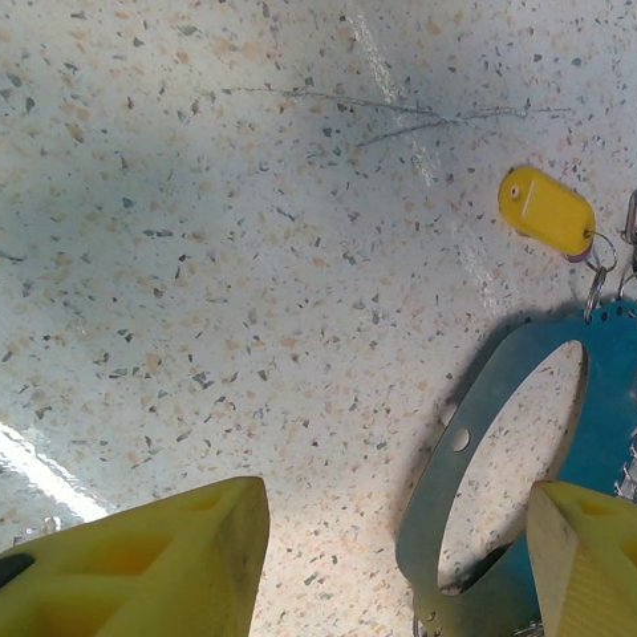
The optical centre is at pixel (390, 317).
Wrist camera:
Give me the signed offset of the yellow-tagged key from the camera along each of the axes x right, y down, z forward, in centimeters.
(5.3, -4.1, 18.6)
